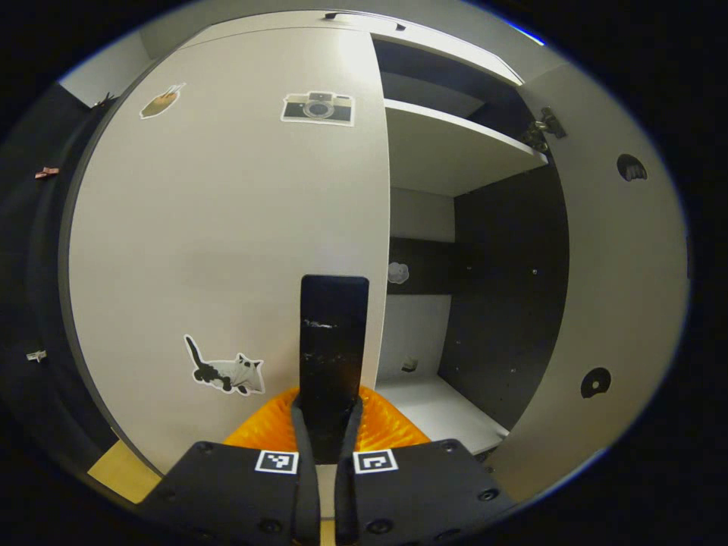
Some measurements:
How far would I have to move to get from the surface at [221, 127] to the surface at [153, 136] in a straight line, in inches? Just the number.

2.5

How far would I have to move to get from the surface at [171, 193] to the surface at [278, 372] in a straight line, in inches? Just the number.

5.9

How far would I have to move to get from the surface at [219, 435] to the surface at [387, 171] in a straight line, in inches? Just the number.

10.1

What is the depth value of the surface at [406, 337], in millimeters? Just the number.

479

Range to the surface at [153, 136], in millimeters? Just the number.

102

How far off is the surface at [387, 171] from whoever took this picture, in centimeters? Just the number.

14.2

